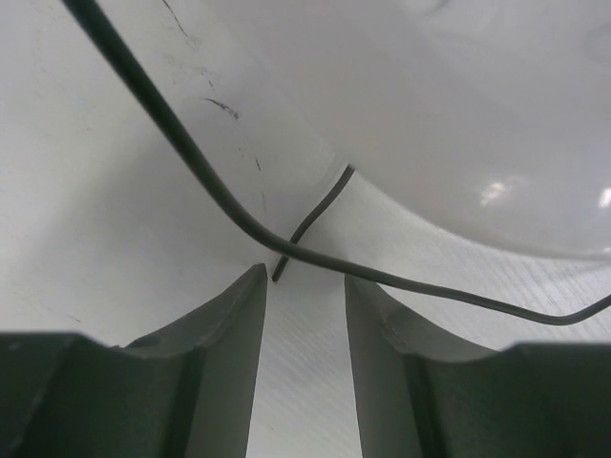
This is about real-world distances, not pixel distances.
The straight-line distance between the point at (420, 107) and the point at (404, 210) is 4.0 cm.
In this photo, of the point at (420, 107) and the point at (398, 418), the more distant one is the point at (420, 107).
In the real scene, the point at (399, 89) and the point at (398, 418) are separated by 11.3 cm, point to point.
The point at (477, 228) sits 15.2 cm from the camera.
